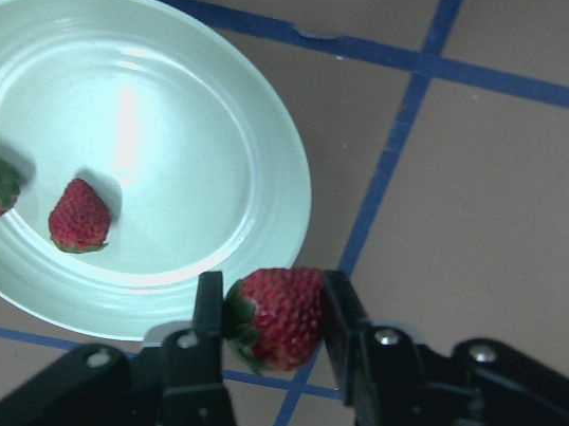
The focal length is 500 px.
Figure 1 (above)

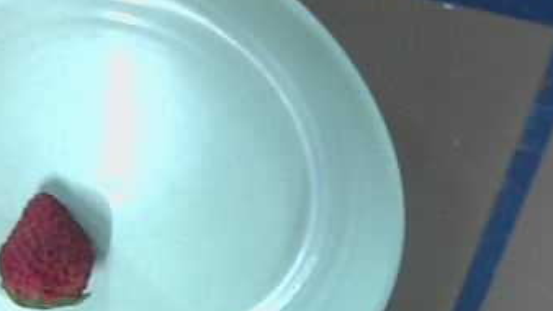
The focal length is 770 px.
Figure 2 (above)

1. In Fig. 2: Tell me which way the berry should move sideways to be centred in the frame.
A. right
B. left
A
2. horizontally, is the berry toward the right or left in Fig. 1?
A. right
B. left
B
